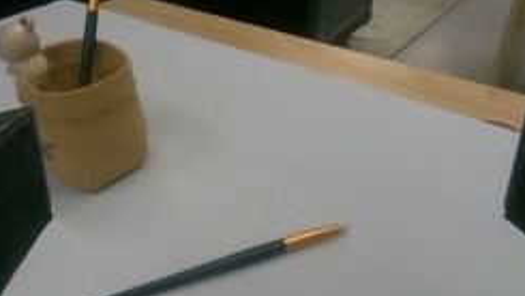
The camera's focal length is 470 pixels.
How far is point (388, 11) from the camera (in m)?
2.464
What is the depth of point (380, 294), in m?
0.235
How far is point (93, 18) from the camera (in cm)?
31.1
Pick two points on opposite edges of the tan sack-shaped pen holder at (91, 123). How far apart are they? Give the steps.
True size ~ 10.1 cm
Edges: (59, 43), (115, 178)
Size in the image = sqrt((115 - 59)**2 + (178 - 43)**2) = 146 px
